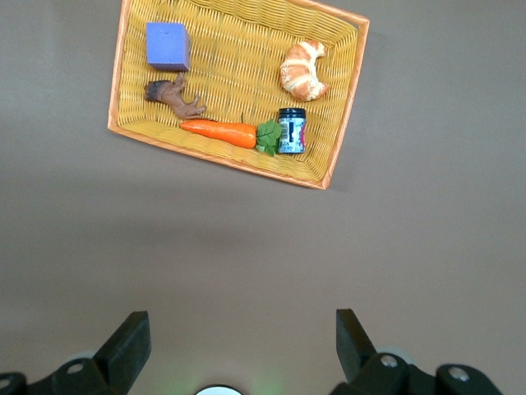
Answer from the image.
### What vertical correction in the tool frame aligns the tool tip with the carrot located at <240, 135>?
Up by 12.5 cm

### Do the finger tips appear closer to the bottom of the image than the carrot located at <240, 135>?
Yes

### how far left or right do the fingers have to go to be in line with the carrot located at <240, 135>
Left by 2.9 cm

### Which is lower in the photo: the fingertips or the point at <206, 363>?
The point at <206, 363>

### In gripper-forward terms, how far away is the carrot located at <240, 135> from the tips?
42.0 cm

